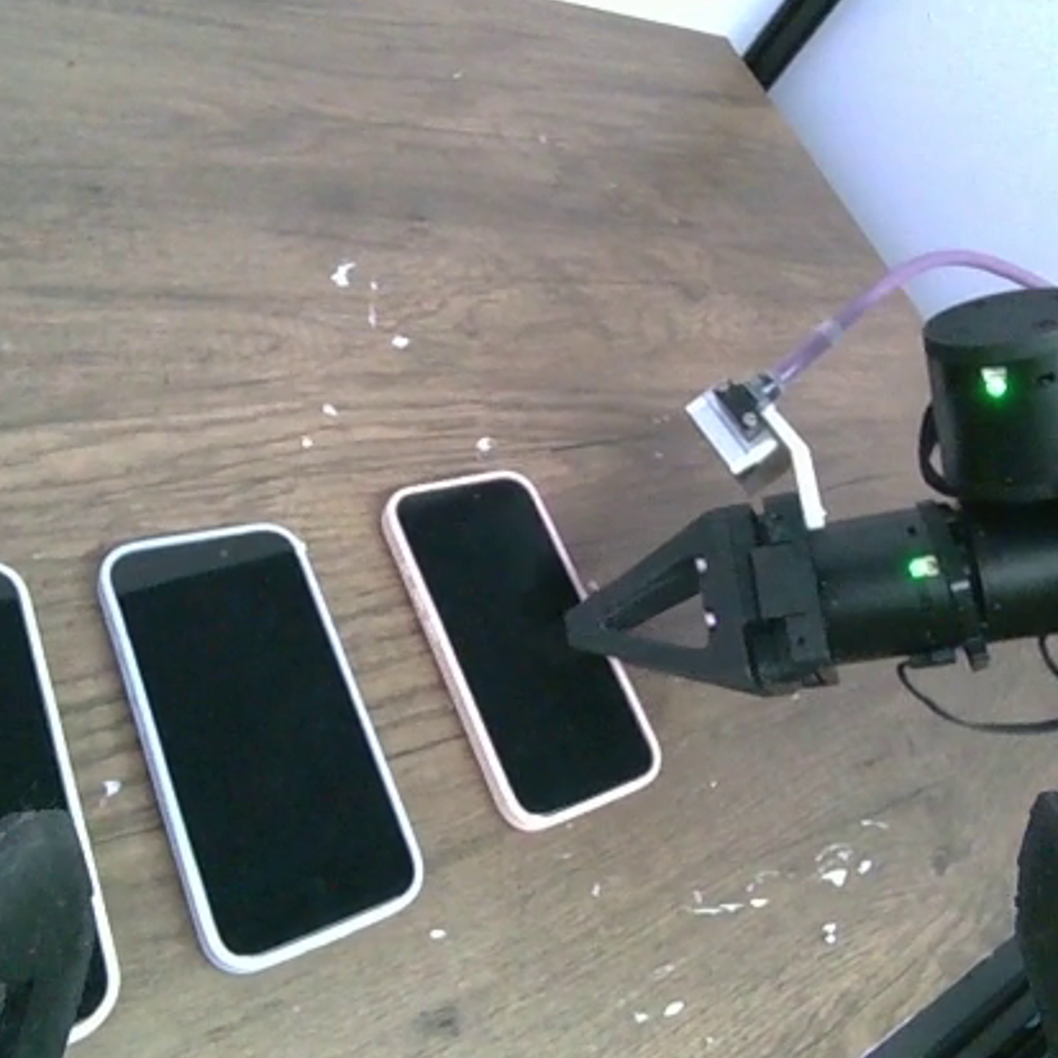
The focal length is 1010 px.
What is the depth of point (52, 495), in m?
0.364
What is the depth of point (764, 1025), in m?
0.391
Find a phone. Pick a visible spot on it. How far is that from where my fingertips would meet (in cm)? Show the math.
Where the fingertips would meet: pixel (552, 869), depth ≈ 9.5 cm
Phone: pixel (288, 826), depth ≈ 33.1 cm
Forward = object depth - fingertip depth = 33.1 - 9.5 = 23.6 cm
Right of the fingertips ≈ -8.6 cm
Down from the fingertips ≈ 7.2 cm
Total distance = √(forward² + right² + down²) = √(23.6² + (-8.6)² + 7.2²) = 26.1 cm
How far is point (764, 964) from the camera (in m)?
0.406
